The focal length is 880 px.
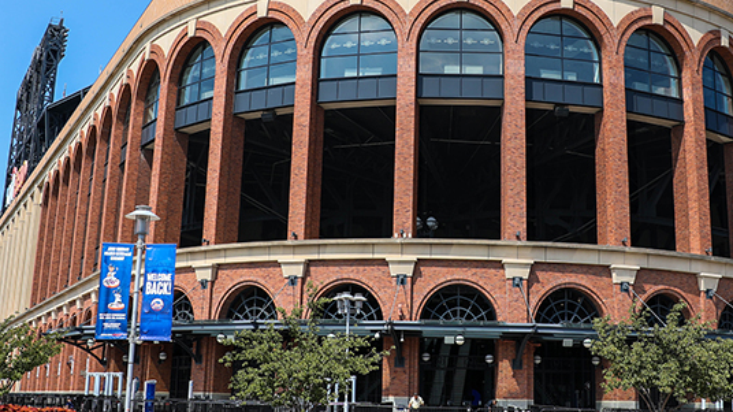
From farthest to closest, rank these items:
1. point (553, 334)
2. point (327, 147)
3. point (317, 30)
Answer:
point (327, 147), point (317, 30), point (553, 334)

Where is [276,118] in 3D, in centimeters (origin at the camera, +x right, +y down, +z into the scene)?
(-447, -442, 4443)

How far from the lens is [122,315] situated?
23.2m

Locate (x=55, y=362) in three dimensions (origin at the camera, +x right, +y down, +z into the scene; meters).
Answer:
(-21.74, 10.92, 63.10)

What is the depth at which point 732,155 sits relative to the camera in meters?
43.9

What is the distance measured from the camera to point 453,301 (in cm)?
3800

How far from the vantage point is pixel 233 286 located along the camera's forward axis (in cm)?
4011

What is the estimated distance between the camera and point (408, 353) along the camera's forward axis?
120ft

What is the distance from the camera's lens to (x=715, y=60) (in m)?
44.7

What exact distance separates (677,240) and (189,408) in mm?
23820

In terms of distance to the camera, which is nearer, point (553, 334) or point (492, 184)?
point (553, 334)

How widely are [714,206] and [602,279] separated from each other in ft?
58.6

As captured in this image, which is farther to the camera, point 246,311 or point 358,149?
point 358,149

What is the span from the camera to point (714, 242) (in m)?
51.3

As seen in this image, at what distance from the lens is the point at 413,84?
3967cm

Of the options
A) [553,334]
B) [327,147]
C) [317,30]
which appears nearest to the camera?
[553,334]

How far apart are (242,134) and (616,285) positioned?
1959cm

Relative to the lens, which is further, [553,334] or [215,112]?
[215,112]

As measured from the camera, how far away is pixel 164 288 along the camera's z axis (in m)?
24.6

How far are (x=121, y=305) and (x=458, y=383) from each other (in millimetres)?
20203

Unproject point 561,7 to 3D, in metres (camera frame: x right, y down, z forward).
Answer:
(9.18, -9.34, 40.58)

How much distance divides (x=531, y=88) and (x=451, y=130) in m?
8.36

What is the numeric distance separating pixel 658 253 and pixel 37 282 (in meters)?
53.0
